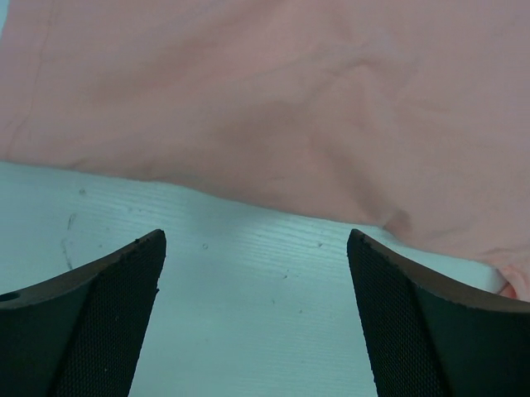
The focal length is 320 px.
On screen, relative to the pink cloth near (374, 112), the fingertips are lower.
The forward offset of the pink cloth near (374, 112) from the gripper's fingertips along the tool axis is 0.122 m.
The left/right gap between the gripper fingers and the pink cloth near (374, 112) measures 0.084 m right.
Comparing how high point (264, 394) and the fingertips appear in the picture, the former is lower.
